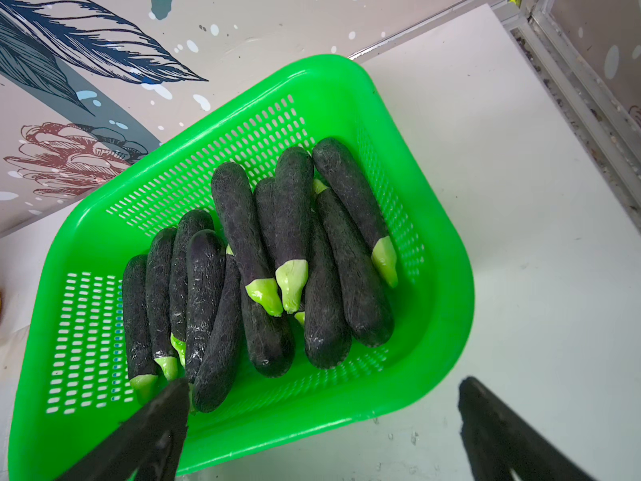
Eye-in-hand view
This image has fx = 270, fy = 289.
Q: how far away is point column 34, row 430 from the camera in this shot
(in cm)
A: It's roughly 23.2cm from the lens.
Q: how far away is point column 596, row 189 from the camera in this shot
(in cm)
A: It's roughly 21.4cm from the lens.
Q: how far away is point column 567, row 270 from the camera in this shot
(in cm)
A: It's roughly 20.4cm from the lens.
